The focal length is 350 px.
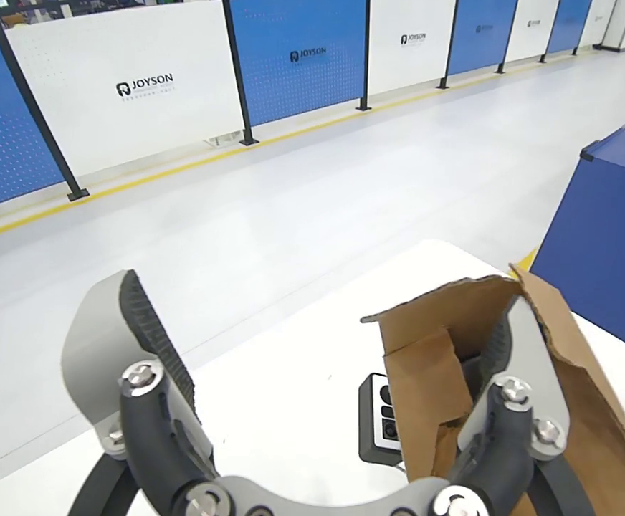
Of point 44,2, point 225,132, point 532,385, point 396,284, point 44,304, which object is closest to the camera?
point 532,385

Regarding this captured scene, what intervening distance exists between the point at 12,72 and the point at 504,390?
9.592 ft

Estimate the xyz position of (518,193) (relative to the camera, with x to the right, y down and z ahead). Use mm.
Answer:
(1400, -440, 2277)

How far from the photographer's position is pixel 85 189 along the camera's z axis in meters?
2.61

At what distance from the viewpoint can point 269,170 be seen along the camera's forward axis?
2.74 meters

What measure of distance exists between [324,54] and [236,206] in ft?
6.12

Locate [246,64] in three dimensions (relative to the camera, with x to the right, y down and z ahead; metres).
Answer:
(-0.535, -1.564, 2.876)

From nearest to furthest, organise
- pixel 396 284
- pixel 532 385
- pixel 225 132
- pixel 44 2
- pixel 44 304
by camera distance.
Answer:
pixel 532 385
pixel 396 284
pixel 44 304
pixel 44 2
pixel 225 132

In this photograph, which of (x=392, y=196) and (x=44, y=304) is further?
(x=392, y=196)

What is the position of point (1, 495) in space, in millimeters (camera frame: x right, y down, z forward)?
(-414, 311, 413)

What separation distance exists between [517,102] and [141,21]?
12.255 ft

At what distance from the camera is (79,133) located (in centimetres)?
241.5

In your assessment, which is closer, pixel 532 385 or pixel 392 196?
pixel 532 385

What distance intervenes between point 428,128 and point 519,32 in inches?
117.09

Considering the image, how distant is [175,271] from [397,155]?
1.97 m

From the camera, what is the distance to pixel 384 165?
8.910 ft

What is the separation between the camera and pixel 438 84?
4.50 metres

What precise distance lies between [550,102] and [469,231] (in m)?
3.02

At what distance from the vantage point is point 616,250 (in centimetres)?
84.9

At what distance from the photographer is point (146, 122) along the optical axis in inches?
104.18

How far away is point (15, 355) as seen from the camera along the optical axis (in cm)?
147.7

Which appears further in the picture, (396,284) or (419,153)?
(419,153)

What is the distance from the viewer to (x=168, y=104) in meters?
2.67
